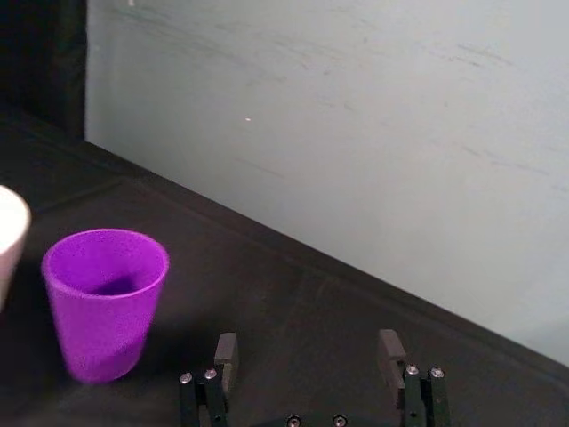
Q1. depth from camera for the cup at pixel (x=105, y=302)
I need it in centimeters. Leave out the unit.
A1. 17.2

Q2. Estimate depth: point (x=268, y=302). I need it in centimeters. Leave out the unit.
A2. 33.5

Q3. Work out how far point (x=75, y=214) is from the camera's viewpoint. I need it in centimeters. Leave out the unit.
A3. 36.1

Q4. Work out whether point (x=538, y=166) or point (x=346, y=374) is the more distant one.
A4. point (x=538, y=166)

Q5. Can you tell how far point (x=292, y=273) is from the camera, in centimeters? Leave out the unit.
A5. 38.3

